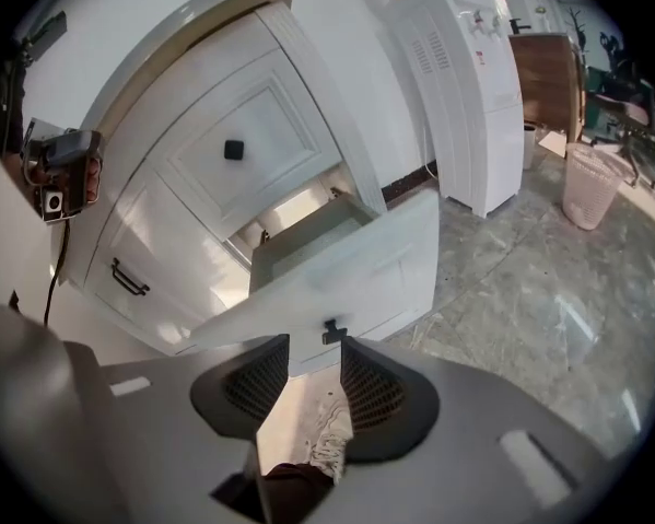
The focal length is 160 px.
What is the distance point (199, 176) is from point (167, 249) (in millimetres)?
184

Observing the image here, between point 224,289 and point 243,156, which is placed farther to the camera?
point 224,289

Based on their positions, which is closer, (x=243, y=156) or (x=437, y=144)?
(x=243, y=156)

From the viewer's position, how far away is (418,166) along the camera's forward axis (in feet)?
2.591

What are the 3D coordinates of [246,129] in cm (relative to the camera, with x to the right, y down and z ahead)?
(-12.8, -21.3, 20.3)

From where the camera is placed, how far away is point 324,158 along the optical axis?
10.38 inches

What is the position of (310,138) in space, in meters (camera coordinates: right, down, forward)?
(-0.027, -0.208, 0.237)

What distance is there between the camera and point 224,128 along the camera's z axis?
7.48 inches

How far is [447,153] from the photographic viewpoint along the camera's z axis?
21.09 inches

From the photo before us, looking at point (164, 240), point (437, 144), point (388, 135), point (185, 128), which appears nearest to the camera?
point (185, 128)

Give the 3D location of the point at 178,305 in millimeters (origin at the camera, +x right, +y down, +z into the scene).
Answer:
(-421, 130, 363)

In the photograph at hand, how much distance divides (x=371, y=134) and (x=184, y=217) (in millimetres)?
805

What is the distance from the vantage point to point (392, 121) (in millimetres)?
616

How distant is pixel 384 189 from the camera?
841 mm

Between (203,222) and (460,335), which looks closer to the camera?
(203,222)

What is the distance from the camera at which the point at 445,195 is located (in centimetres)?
70.7

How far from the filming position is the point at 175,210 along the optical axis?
0.766 ft

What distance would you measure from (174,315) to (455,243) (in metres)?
1.021

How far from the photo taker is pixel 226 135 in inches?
7.78

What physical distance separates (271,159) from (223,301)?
375 millimetres

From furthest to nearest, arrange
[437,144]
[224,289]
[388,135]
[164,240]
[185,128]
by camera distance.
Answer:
[388,135] > [437,144] > [224,289] > [164,240] > [185,128]

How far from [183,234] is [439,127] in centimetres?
92.4

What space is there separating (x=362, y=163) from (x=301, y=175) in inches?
4.78
